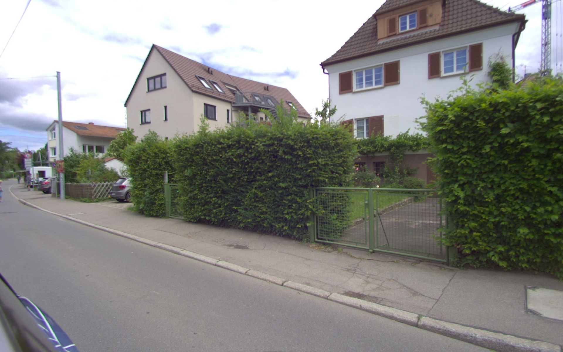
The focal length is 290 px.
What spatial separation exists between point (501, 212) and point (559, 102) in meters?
1.50

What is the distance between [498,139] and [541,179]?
698mm

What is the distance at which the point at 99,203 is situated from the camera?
17048 millimetres

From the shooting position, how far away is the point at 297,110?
19.3 feet

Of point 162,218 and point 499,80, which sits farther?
point 162,218

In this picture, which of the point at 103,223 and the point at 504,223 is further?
the point at 103,223

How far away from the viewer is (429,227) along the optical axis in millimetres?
7450

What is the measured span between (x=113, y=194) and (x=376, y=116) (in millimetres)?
15409

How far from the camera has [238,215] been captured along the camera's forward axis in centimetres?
777

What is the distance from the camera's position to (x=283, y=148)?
20.7 ft

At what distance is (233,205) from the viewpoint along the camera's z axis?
7734 millimetres

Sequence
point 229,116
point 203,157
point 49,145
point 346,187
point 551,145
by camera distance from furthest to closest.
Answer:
point 49,145 → point 229,116 → point 203,157 → point 346,187 → point 551,145

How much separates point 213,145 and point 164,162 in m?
3.61

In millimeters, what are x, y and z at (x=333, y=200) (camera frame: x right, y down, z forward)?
(1269, 559, 6555)

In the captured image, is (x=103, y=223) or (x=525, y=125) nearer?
(x=525, y=125)

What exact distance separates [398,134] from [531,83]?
12592 mm

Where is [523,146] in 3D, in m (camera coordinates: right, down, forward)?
(3.26, -0.36, 3.87)

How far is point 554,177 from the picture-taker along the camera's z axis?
374cm

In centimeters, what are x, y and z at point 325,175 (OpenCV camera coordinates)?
(102, 0, 622)

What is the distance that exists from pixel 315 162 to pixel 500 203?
310 centimetres

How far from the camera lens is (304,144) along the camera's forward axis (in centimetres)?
603

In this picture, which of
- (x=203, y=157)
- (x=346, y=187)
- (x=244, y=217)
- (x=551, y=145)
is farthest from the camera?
(x=203, y=157)

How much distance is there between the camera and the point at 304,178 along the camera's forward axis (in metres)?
6.19
